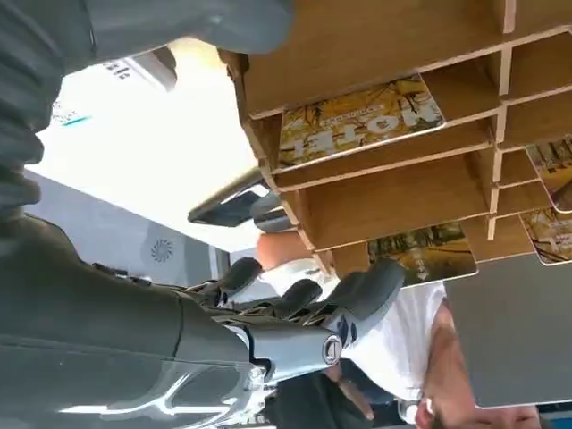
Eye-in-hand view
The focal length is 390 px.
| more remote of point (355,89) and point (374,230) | Point (374,230). |
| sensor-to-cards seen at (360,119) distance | 133 millimeters. |
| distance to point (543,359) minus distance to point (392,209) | 101 millimeters. |
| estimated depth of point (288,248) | 614 millimeters. |
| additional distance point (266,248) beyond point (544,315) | 289 millimeters. |
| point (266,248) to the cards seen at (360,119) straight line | 511 millimeters. |
